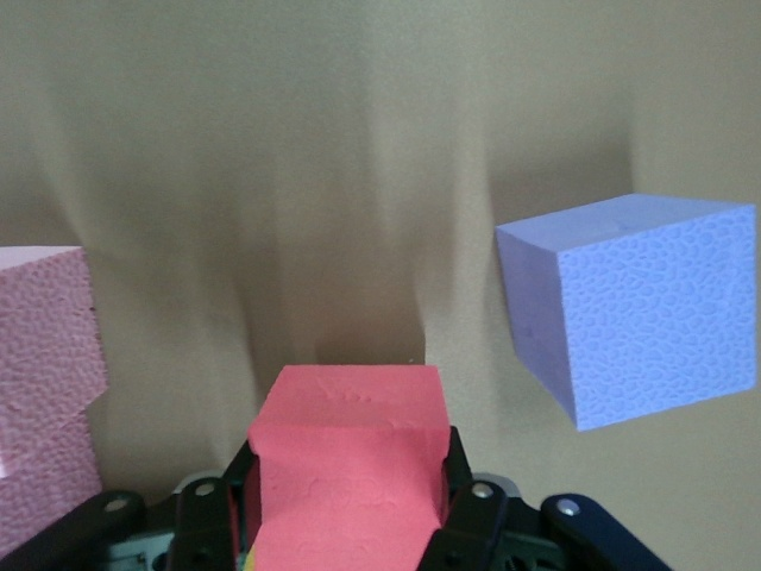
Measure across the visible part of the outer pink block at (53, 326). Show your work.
Actual size ≈ 6.5 cm
Opposite edges: (53, 248), (53, 432)
Size in the image = 432 − 248 = 184 px
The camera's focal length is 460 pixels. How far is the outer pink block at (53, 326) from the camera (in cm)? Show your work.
Distance = focal length × actual size / size in the image = 460 × 6.5 / 184 = 16.2 cm
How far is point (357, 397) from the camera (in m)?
0.150
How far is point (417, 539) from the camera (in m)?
0.136
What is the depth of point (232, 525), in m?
0.099
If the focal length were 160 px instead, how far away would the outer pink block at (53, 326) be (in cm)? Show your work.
Distance = focal length × actual size / size in the image = 160 × 6.5 / 184 = 5.7 cm
